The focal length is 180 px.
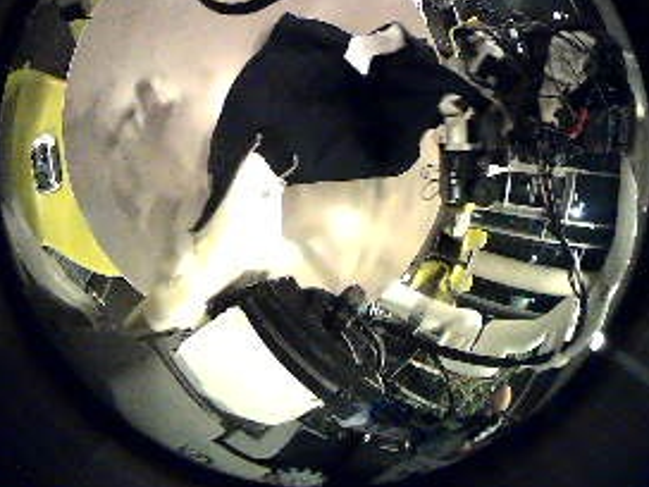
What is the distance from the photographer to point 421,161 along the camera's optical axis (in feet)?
1.259

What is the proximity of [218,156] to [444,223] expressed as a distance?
355.9 cm

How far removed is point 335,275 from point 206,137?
0.281 m

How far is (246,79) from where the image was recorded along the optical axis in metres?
0.117

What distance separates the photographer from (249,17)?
3.04 inches

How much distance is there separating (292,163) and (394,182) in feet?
0.786

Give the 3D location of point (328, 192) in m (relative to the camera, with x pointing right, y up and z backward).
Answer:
(0.005, 0.070, -0.248)

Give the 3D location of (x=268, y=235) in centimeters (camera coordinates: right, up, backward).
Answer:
(-6.8, 0.7, -22.1)

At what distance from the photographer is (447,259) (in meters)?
2.758

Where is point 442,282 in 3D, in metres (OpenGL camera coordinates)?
(1.709, -0.730, -2.540)

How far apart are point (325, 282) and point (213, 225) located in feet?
0.668

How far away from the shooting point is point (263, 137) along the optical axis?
15.5 cm

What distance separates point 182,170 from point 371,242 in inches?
12.72

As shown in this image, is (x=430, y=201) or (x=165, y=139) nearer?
(x=165, y=139)

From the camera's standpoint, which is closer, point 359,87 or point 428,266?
point 359,87

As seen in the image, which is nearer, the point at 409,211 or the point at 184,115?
the point at 184,115

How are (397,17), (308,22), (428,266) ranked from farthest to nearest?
(428,266)
(397,17)
(308,22)

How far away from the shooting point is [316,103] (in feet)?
0.556

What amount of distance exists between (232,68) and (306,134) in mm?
111

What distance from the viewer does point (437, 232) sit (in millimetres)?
2809

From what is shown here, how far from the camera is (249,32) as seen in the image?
0.292 feet

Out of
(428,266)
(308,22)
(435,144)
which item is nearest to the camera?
(308,22)

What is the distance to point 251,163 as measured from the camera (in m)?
0.169
